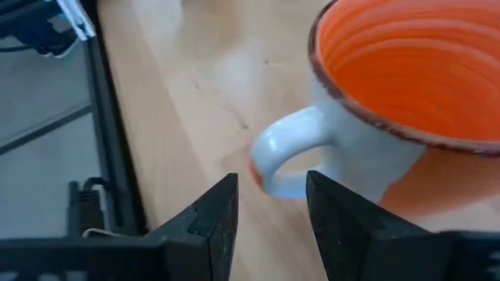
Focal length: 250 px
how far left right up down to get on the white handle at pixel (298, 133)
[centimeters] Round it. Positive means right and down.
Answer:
[+1, -3]
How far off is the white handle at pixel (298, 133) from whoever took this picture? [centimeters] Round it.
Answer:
9
